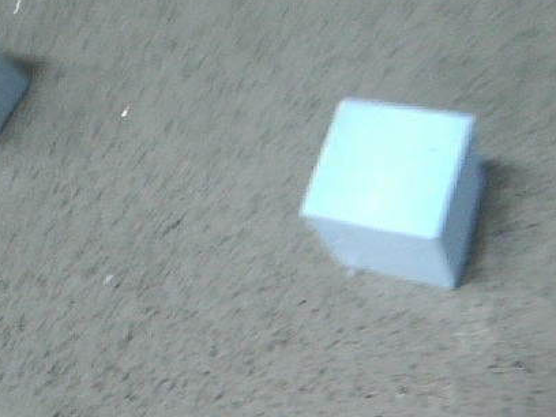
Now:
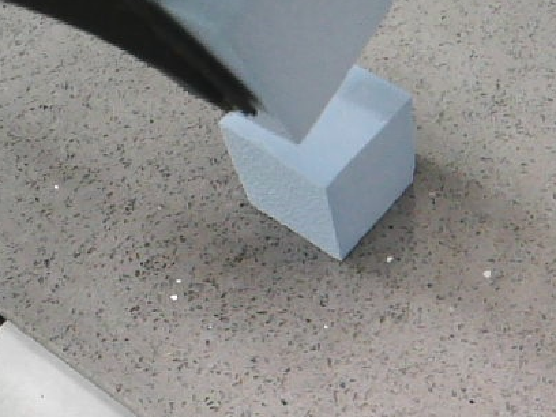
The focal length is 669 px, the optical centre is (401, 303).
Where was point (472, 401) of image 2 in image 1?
[365, 397]
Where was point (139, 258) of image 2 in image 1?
[42, 369]
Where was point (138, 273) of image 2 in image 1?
[45, 384]
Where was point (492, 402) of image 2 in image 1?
[383, 392]
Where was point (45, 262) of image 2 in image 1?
out of view
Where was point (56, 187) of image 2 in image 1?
out of view
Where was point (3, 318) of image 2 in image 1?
out of view
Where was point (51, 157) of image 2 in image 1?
out of view
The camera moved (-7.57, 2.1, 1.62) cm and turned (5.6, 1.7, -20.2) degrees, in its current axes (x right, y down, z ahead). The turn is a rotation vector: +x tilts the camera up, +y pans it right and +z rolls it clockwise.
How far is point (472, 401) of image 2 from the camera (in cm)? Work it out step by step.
Same point in image 1: (365, 397)
Lens distortion: small
Without the rotation = (365, 397) rotated by (-5.6, -1.7, 20.2) degrees = (302, 442)
Parallax in x = 302 - 472 = -170 px
Pixels from centre = 302 - 401 = -99 px
Depth = (focal length * move right - pixels from centre * move ahead) / parallax = (669 * (-7.57) - (-99) * 1.62) / (-170) = (-5064.33 - (-160.38)) / (-170) = -4903.95 / (-170) = 28.8 cm
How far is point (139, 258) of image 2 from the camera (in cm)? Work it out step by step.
Same point in image 1: (42, 369)
Lens distortion: small
Without the rotation = (42, 369) rotated by (-5.6, -1.7, 20.2) degrees = (2, 301)
Parallax in x = 2 - 139 = -137 px
Pixels from centre = 2 - 401 = -399 px
Depth = (focal length * move right - pixels from centre * move ahead) / parallax = (669 * (-7.57) - (-399) * 1.62) / (-137) = (-5064.33 - (-646.38)) / (-137) = -4417.95 / (-137) = 32.2 cm
